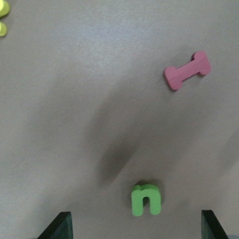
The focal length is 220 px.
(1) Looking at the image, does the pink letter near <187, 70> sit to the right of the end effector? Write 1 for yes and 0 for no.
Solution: 1
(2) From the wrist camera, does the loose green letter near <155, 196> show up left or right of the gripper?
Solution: right
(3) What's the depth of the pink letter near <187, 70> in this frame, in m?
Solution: roughly 0.155 m
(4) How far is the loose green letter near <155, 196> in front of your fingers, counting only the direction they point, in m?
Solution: roughly 0.012 m
